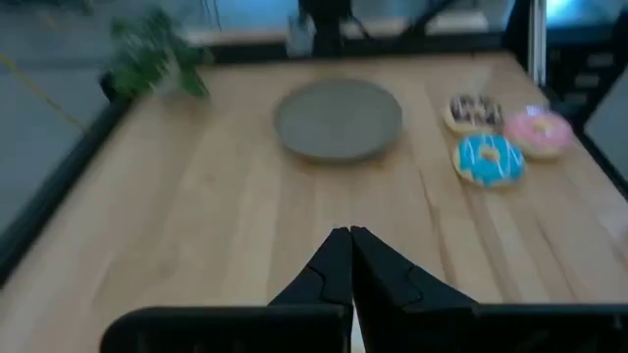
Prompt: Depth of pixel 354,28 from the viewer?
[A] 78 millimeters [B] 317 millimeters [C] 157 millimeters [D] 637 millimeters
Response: D

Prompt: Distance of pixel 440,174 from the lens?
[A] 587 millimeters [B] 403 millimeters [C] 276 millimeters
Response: B

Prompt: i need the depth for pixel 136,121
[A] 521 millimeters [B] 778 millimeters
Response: A

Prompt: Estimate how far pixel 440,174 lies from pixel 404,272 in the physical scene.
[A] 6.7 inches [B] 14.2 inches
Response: B

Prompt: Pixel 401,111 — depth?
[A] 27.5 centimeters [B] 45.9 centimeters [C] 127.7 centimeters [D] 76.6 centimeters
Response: B

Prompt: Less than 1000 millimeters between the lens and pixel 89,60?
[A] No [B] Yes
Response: A

